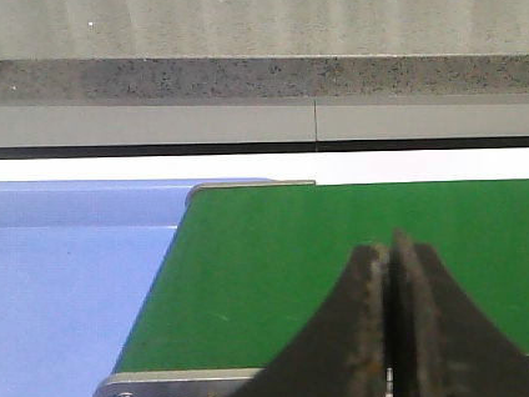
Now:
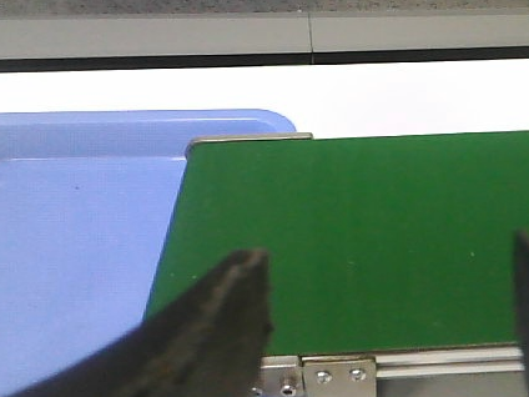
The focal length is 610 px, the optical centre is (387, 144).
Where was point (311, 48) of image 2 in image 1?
[315, 136]
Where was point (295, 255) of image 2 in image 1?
[295, 280]
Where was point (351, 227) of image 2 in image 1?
hidden
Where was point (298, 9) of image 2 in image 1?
[305, 94]
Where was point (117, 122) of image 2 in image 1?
[118, 189]
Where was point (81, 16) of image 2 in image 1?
[94, 102]
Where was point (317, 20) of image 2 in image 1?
[322, 109]
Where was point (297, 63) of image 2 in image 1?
[301, 151]
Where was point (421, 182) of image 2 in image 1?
[427, 220]
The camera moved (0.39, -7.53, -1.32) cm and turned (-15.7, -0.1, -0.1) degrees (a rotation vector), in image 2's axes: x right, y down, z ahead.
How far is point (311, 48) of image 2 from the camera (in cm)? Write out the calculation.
In image 1: (315, 136)
Lens distortion: small
Without the rotation = (315, 136) rotated by (15.7, 0.1, 0.1) degrees = (313, -36)
Parallax in y = -36 - 48 = -84 px
Pixels from centre = -36 - 144 = -180 px
Depth = (focal length * move down - pixels from centre * move ahead) / parallax = (610 * (-7.53) - (-180) * (-1.32)) / (-84) = (-4593.3 - 237.6) / (-84) = -4830.9 / (-84) = 57.5 cm
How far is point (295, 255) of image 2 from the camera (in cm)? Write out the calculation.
In image 1: (295, 280)
Lens distortion: small
Without the rotation = (295, 280) rotated by (15.7, 0.1, 0.1) degrees = (298, 110)
Parallax in y = 110 - 255 = -145 px
Pixels from centre = 110 - 144 = -34 px
Depth = (focal length * move down - pixels from centre * move ahead) / parallax = (610 * (-7.53) - (-34) * (-1.32)) / (-145) = (-4593.3 - 44.88) / (-145) = -4638.18 / (-145) = 32.0 cm
